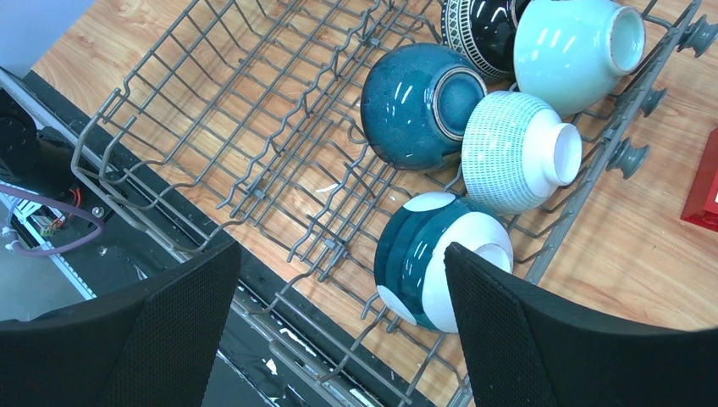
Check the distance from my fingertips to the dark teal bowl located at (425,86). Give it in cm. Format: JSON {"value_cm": 19.2}
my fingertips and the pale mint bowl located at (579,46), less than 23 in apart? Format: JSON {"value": true}
